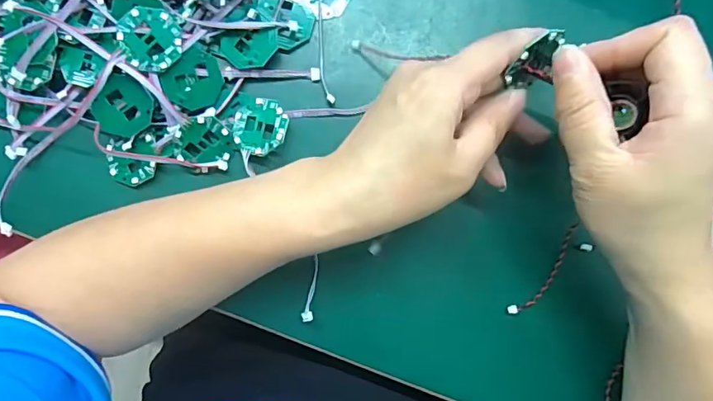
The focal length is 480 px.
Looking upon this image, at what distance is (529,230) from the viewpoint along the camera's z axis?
30.6 cm

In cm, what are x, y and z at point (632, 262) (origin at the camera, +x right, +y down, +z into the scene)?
(11.8, 2.7, 22.1)

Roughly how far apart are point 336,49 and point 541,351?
0.223 metres

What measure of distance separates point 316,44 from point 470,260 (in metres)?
0.166

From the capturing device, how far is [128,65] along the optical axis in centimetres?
25.8

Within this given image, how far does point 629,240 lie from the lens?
0.217 m

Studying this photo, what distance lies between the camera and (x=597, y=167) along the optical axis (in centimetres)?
21.7

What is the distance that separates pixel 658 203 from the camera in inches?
8.06

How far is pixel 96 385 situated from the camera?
0.231m

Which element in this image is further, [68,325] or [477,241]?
[477,241]

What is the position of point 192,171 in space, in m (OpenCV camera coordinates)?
(-0.100, -0.018, 0.287)

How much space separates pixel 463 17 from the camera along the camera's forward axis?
0.299 metres

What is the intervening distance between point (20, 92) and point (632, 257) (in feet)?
1.100

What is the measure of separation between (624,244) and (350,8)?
7.69 inches

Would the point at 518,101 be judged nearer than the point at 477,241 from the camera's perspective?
Yes

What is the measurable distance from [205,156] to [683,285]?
0.247 meters

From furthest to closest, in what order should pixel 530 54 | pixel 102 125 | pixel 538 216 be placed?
pixel 538 216
pixel 102 125
pixel 530 54

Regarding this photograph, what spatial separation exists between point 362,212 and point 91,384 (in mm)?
158

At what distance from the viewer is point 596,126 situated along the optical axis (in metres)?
0.217

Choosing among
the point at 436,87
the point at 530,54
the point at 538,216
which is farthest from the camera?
the point at 538,216

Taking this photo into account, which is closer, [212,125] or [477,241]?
[212,125]

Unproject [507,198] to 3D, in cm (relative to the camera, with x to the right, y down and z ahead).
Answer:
(9.2, -0.1, 30.6)

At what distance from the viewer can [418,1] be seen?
0.973 feet
